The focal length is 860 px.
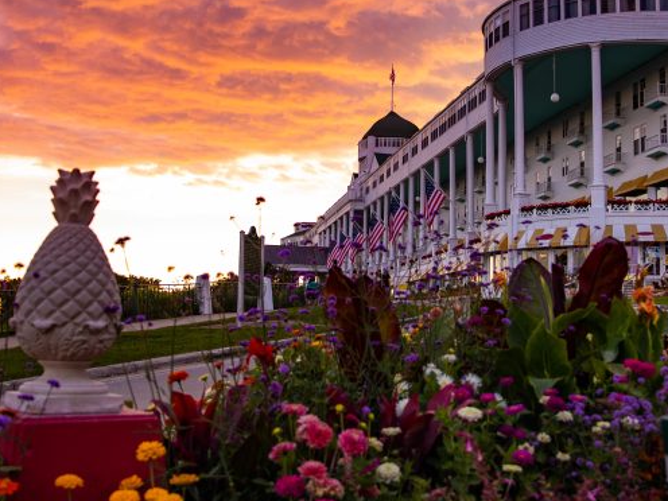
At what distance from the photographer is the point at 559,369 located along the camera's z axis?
5.68m

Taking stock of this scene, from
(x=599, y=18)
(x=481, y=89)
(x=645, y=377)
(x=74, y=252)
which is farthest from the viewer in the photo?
(x=481, y=89)

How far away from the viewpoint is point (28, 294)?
4225mm

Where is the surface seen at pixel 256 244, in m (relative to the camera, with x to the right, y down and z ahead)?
(-3.87, -0.34, 44.17)

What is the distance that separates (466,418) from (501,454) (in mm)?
593

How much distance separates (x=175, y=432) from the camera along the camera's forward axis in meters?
4.47

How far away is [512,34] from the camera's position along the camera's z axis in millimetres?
46196

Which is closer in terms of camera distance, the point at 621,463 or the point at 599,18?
the point at 621,463

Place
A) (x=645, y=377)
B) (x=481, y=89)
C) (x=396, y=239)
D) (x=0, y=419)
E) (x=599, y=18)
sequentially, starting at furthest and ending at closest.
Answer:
(x=481, y=89), (x=599, y=18), (x=396, y=239), (x=645, y=377), (x=0, y=419)

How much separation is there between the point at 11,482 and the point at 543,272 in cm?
411

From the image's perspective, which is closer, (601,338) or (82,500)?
(82,500)

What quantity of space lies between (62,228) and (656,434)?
318cm

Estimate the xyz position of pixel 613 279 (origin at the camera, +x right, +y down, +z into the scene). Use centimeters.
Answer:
(210, 22, 633)

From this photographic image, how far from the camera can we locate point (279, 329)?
29.1ft

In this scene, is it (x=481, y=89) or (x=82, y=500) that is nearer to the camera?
(x=82, y=500)

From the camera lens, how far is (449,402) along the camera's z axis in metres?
4.83

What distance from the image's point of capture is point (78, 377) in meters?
4.25

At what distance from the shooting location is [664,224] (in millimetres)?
41479

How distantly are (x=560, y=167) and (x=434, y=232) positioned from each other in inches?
1900

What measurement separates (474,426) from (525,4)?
4464 cm

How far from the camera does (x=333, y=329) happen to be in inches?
268

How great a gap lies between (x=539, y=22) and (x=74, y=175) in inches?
1741

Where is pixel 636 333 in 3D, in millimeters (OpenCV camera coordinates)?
(2173, 596, 6065)
